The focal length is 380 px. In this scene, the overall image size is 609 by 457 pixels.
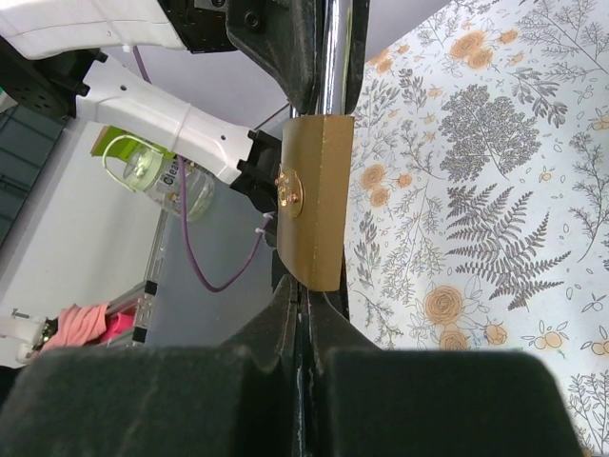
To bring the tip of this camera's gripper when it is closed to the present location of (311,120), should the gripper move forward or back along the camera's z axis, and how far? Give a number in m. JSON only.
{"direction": "back", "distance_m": 0.044}

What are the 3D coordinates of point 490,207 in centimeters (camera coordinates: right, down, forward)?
(19.3, -2.7, 38.6)

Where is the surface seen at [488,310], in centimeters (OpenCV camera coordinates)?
(17.0, 7.2, 34.3)

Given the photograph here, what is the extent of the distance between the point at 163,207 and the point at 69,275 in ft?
5.395

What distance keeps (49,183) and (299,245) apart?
2.586 meters

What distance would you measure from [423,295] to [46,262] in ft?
7.395

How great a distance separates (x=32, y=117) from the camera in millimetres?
2251

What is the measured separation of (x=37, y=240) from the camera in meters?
2.042

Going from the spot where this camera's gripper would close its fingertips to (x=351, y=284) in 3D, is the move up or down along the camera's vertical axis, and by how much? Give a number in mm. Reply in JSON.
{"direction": "down", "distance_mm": 45}

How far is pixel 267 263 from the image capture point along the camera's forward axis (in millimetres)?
602

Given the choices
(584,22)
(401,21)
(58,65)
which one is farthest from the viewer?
(401,21)

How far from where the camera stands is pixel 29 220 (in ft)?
6.729

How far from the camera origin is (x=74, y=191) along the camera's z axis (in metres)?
2.271

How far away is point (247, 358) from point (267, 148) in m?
0.465

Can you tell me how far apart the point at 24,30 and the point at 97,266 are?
7.088ft

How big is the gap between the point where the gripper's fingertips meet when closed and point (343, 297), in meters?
0.327

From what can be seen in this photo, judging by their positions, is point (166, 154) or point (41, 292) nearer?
point (166, 154)

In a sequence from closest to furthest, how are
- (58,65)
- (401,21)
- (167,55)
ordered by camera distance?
(58,65)
(401,21)
(167,55)

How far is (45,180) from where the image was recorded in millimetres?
2181

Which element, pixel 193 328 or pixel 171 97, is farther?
pixel 193 328

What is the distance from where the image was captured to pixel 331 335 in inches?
3.35

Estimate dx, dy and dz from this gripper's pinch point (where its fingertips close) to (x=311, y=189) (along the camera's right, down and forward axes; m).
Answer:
(0.003, -0.031, -0.044)

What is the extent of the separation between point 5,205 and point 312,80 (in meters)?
2.485

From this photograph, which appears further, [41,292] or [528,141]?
[41,292]

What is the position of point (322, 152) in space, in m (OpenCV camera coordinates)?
(0.005, -0.021, 0.100)

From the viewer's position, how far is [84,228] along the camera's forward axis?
223.0 cm

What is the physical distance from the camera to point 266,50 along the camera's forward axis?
14.4cm
